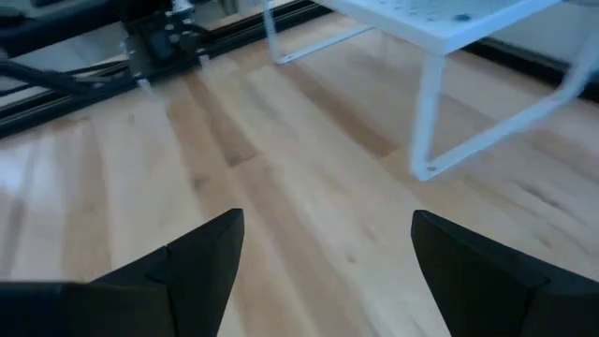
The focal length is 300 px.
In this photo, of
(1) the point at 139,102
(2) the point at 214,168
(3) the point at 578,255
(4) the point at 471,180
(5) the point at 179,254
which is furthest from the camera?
(1) the point at 139,102

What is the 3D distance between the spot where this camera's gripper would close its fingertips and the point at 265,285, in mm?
148

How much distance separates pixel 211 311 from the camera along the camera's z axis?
0.079 metres

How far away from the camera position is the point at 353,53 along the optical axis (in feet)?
1.529

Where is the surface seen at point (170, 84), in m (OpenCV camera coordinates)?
(-0.210, -0.139, 0.493)

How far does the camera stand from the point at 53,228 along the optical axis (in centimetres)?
31.3

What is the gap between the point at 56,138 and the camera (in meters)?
0.438

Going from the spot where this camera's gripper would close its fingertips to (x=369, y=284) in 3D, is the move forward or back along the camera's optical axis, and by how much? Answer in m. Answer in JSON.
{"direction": "forward", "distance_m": 0.113}

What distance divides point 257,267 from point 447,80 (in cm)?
32.1

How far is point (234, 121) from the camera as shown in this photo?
393mm

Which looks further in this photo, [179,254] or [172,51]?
[172,51]

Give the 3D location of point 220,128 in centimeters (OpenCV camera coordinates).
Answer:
(-10.1, -5.3, 38.8)

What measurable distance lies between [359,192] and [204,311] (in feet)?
0.727

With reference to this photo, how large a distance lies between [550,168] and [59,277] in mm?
446

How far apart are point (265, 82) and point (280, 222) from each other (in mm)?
250

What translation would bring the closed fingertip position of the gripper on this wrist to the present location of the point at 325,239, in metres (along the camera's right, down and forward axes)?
(0.011, 0.039, 0.145)

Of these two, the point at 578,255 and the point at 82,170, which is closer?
the point at 578,255

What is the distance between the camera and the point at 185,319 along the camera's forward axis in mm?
66

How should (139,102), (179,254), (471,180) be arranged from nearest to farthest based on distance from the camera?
(179,254), (471,180), (139,102)

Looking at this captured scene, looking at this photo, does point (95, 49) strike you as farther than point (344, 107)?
Yes

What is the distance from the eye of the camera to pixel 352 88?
40.2 centimetres

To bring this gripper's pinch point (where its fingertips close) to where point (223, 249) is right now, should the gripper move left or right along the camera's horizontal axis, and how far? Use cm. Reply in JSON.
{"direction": "left", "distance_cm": 3.2}

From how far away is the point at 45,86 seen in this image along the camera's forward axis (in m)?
0.453

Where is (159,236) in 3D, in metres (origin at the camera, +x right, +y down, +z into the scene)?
(-0.131, 0.062, 0.284)

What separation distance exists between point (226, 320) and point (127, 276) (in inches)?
7.23

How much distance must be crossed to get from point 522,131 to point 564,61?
112 mm

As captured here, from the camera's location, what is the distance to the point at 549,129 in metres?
0.296
